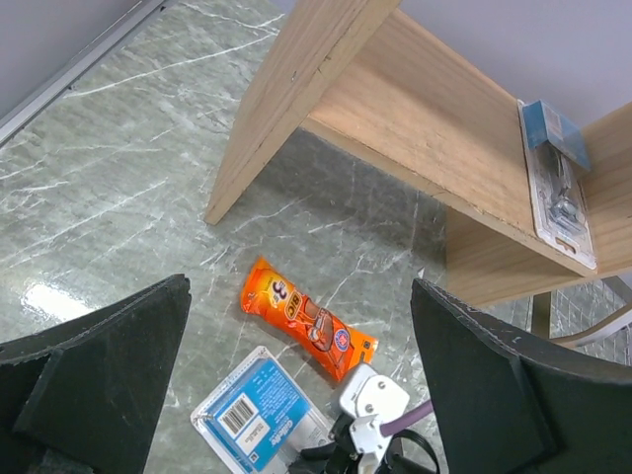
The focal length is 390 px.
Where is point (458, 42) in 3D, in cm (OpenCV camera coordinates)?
(22.5, -30.7, 59.8)

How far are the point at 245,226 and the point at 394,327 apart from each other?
24.2cm

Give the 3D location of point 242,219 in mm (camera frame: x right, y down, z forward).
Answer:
(-86, -24, 463)

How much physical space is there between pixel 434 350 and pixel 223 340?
1.048 feet

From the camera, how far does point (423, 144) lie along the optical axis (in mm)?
331

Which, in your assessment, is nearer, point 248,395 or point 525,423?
point 525,423

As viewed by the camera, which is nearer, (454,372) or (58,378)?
(58,378)

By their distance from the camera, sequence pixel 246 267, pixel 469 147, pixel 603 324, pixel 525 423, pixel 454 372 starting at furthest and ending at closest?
pixel 603 324 → pixel 246 267 → pixel 469 147 → pixel 454 372 → pixel 525 423

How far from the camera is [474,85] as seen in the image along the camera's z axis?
16.52 inches

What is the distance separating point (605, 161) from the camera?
0.451 metres

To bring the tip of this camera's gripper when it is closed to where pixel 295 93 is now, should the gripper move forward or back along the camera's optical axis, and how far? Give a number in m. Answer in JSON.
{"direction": "forward", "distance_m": 0.115}

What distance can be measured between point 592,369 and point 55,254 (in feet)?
1.326

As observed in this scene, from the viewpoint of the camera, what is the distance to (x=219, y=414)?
1.179 feet

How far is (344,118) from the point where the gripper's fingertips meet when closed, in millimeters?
180

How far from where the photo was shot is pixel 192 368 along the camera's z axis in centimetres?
37.7

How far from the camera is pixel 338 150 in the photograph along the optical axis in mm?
587

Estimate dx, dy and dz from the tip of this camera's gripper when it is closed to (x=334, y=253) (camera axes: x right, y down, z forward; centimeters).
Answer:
(3.2, 0.1, 36.8)

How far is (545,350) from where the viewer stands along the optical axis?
0.263 ft

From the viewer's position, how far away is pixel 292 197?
512mm

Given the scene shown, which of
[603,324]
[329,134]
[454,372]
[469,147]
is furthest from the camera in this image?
[603,324]

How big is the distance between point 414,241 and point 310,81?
404 mm

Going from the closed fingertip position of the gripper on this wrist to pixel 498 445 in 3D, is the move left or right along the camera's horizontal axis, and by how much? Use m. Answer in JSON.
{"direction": "right", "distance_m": 0.044}

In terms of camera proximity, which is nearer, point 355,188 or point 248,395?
point 248,395

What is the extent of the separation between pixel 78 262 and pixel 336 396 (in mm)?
268

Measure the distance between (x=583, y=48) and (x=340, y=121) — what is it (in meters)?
0.503

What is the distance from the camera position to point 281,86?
12.34 inches

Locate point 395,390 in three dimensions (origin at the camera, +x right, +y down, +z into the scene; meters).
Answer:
(0.058, 0.109, 0.278)
